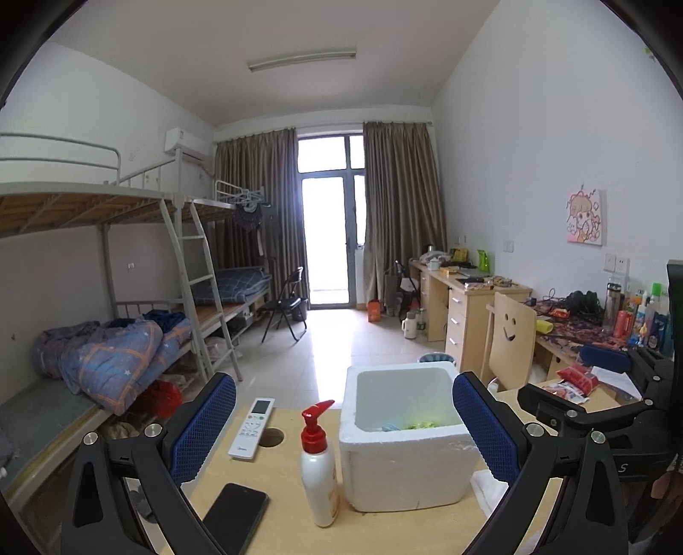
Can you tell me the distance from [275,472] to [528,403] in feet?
1.300

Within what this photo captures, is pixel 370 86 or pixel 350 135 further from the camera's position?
pixel 350 135

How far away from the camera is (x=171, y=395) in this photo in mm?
1342

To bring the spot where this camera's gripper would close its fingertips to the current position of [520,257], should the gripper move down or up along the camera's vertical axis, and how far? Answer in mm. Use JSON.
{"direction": "up", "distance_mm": 337}

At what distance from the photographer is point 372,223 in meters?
3.429

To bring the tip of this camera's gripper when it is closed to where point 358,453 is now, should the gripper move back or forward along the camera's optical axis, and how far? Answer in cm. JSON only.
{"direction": "forward", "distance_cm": 11.3}

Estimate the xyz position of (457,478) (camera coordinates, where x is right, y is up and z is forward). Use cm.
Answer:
(14.5, -23.0, 25.3)

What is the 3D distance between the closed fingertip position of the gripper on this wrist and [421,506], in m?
0.312

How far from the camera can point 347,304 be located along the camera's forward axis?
12.622ft

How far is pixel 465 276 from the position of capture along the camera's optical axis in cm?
203.9

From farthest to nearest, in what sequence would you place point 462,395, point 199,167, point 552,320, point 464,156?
point 199,167 → point 464,156 → point 552,320 → point 462,395

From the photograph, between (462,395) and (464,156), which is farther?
(464,156)

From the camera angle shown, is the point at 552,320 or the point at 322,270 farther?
the point at 322,270

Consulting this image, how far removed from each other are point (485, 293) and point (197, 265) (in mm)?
3384

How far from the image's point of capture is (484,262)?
7.252 feet

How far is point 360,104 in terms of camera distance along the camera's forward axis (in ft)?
10.139

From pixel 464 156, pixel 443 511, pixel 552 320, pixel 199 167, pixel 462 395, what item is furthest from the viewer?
pixel 199 167

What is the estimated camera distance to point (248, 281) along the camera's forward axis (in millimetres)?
3119

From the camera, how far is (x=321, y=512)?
9.67 inches

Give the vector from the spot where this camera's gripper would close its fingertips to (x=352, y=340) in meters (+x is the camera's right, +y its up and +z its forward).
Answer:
(0.096, -0.415, 2.623)

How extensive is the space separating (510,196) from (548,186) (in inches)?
20.00

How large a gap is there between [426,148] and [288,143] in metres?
1.961

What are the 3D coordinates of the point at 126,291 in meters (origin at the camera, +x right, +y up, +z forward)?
(-2.074, 0.053, 1.881)

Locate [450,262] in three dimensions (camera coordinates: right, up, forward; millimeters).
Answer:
(1129, 363, 2597)

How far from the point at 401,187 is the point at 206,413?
366.6 cm

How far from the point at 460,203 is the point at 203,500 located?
3.266m

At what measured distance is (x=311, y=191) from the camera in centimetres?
355.3
